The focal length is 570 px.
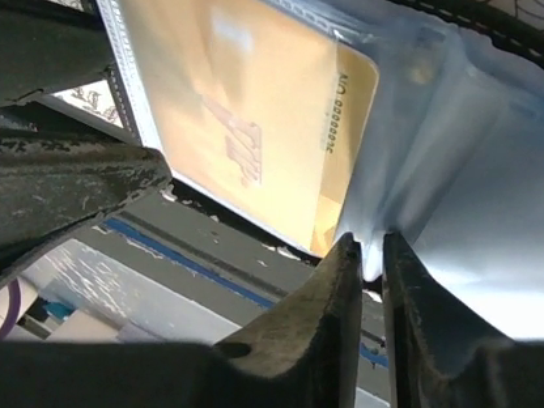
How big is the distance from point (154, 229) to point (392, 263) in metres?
0.17

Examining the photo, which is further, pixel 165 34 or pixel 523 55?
pixel 165 34

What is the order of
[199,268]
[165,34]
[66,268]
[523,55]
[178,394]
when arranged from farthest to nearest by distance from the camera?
[66,268]
[199,268]
[165,34]
[523,55]
[178,394]

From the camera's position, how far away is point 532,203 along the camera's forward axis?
9.7cm

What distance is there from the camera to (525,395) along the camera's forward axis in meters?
0.03

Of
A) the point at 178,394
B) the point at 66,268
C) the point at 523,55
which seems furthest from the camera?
the point at 66,268

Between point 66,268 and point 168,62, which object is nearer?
point 168,62

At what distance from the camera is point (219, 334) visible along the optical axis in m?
0.36

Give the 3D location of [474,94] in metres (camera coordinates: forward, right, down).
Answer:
(0.085, 0.032, -0.017)

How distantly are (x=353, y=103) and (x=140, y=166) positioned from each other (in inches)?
1.89

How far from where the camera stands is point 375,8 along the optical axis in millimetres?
86

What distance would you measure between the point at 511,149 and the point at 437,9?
0.088 ft

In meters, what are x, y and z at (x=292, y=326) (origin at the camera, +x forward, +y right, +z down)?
(0.087, 0.003, 0.018)

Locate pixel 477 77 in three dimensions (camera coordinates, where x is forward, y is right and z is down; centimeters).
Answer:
(8.2, 3.1, -1.9)

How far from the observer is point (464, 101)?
0.09 metres

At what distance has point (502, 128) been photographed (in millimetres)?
88

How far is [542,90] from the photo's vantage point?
0.08m

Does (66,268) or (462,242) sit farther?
(66,268)

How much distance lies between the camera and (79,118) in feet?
0.69

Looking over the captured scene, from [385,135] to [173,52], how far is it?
1.87 inches

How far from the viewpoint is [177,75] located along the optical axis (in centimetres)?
12.5

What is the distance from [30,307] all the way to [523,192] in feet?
2.26

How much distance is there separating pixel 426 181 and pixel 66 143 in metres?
0.07
